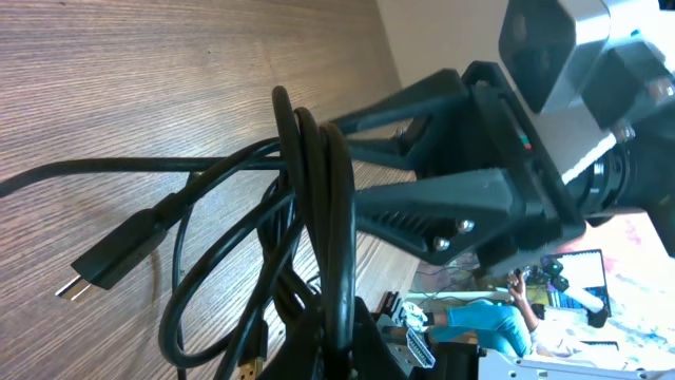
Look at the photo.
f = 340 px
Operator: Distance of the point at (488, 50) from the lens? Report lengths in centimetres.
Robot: 71.8 centimetres
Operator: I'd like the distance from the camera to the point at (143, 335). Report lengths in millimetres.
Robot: 249 millimetres
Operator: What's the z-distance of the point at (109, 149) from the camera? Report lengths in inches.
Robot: 9.8 inches
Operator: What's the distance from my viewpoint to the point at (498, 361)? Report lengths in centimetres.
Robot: 44.8 centimetres
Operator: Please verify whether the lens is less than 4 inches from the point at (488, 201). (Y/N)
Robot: N
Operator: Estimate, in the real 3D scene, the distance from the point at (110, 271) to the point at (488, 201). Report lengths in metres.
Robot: 0.145 metres
